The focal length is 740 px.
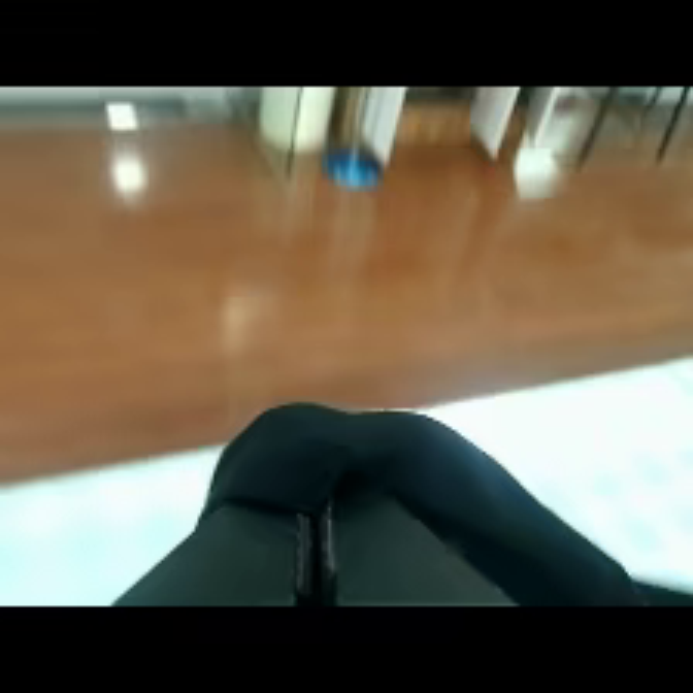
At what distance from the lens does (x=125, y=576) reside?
2.373ft

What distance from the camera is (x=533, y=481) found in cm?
87.7
